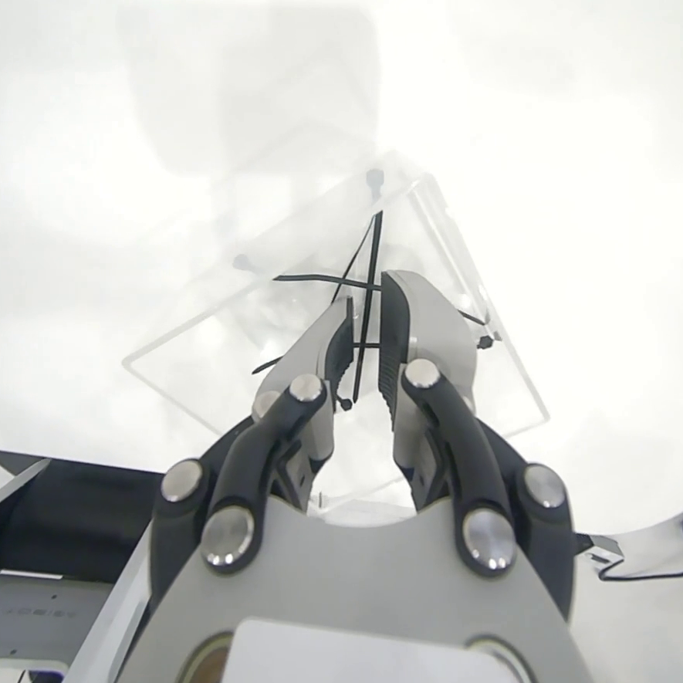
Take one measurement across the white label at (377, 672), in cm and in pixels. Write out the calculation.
Real size ≈ 3.5 cm
Endpoints: (224, 672), (512, 672)
Size in the image = 512 - 224 = 288 px
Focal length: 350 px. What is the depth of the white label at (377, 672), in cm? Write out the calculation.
Depth = focal length · real size / size in the image = 350 · 3.5 / 288 = 4.3 cm
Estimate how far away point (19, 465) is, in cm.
61.5
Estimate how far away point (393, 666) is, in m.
0.042
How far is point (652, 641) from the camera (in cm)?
229.2
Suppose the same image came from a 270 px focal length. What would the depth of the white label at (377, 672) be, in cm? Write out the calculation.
Depth = focal length · real size / size in the image = 270 · 3.5 / 288 = 3.3 cm
